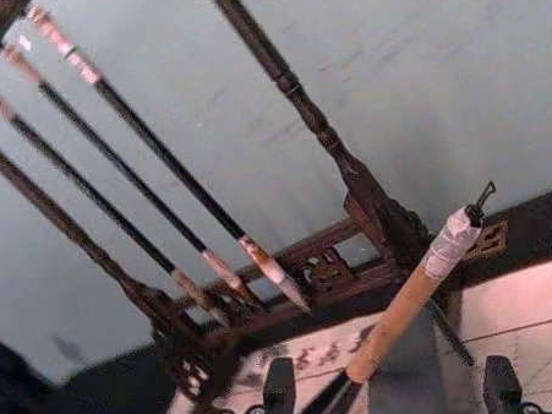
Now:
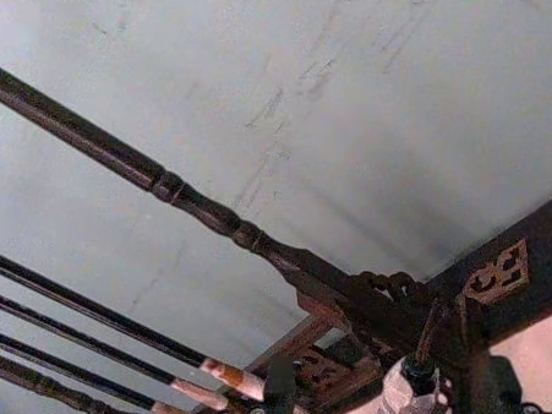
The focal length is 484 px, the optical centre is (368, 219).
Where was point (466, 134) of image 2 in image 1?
[487, 128]
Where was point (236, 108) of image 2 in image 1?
[319, 53]
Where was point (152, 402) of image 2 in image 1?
[173, 267]
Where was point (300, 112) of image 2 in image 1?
[368, 72]
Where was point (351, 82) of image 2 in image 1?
[417, 61]
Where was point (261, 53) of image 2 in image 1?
[357, 16]
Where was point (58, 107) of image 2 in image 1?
out of view
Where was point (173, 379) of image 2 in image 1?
[204, 248]
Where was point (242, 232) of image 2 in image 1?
[327, 134]
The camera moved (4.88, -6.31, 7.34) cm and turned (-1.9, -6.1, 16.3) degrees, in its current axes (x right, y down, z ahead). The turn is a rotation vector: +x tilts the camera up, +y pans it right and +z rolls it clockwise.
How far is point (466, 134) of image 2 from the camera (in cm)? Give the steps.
Same point in image 1: (487, 128)
Lens distortion: small
With the camera's turn undone = (487, 128) rotated by (1.9, 6.1, -16.3) degrees = (510, 70)
Disparity in y = 70 − 134 = -64 px
Pixels from centre = 70 − 219 = -149 px
Depth = (focal length × move down − pixels from centre × move ahead) ÷ disparity = (484 × (-6.31) − (-149) × 7.34) ÷ (-64) = (-3054.04 − (-1093.66)) ÷ (-64) = -1960.38 ÷ (-64) = 30.6 cm
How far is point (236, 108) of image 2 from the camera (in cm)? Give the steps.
Same point in image 1: (319, 53)
Lens distortion: small
With the camera's turn undone = (319, 53) rotated by (1.9, 6.1, -16.3) degrees = (323, 50)
Disparity in x = 323 − 236 = 87 px
Pixels from centre = 323 − 368 = -45 px
Depth = (focal length × move right − pixels from centre × move ahead) ÷ disparity = (484 × 4.88 − (-45) × 7.34) ÷ 87 = (2361.92 − (-330.3)) ÷ 87 = 2692.22 ÷ 87 = 30.9 cm
